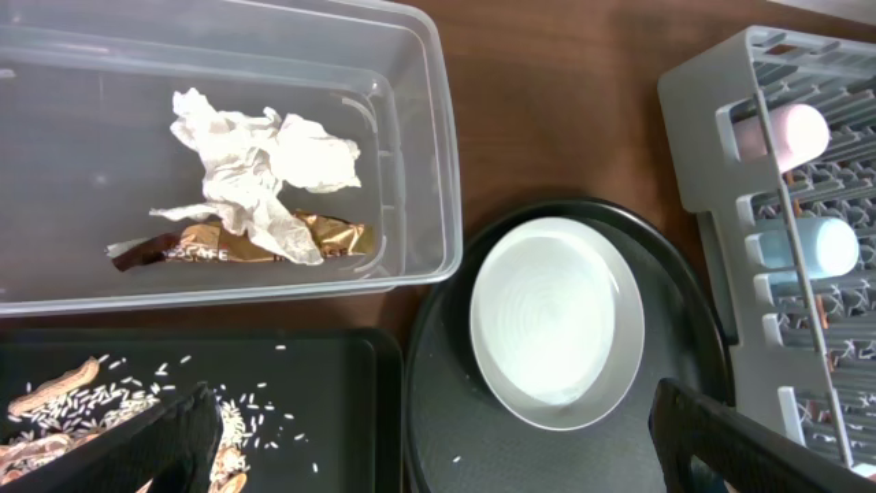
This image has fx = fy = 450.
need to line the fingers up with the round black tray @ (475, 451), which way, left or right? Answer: right
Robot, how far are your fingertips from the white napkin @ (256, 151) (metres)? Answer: around 0.271 metres
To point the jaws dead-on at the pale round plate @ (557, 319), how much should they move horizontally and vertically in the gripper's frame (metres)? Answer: right: 0.111 metres, then down: 0.171 metres
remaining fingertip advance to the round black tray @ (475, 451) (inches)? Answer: around 7.3 inches
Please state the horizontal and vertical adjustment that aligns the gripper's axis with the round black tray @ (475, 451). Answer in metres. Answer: right: 0.031 metres, then down: 0.241 metres
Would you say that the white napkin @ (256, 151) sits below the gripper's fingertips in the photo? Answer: no
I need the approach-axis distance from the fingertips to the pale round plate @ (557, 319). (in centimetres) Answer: around 27.3 centimetres
